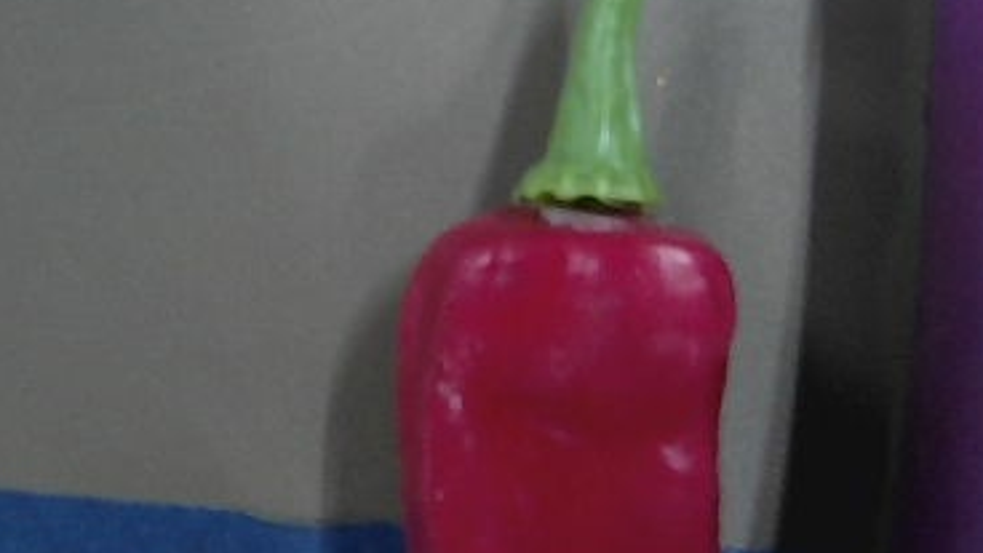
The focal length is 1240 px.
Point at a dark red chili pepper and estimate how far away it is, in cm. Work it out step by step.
Position in the image: (567, 321)
Edges: (415, 276), (732, 295)
Size in pixels = √((732 - 415)² + (295 - 276)²) = 318 px
Real size ≈ 3.7 cm
Depth = focal length × real size / size in pixels = 1240 × 3.7 / 318 = 14.4 cm
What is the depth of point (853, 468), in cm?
17.3
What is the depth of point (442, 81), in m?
0.171
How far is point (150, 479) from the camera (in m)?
0.165
